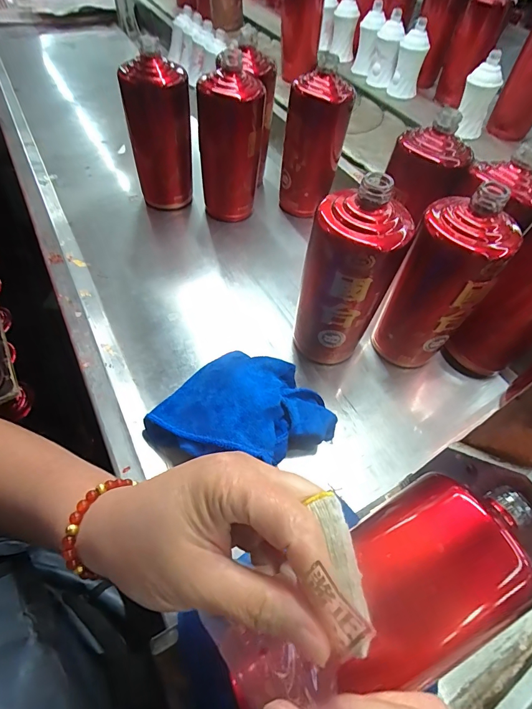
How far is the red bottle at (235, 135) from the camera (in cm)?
53.6
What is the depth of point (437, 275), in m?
0.34
